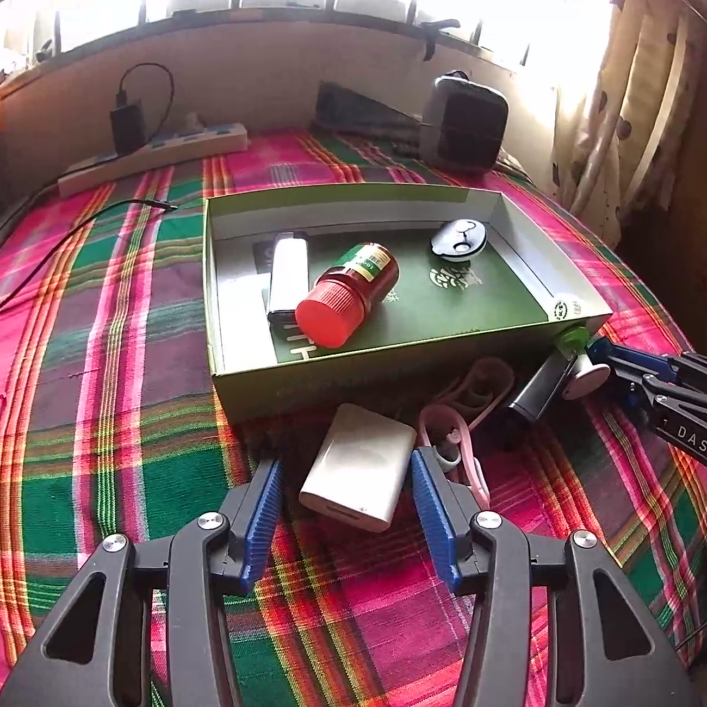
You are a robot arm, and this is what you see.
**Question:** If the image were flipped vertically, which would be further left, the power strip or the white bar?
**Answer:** The power strip.

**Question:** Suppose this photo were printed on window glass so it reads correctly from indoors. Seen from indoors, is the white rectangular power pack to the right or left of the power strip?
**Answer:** Right.

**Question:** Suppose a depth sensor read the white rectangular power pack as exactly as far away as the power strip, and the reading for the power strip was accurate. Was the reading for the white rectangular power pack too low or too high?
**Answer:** Too high.

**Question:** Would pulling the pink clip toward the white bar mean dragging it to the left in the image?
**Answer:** Yes.

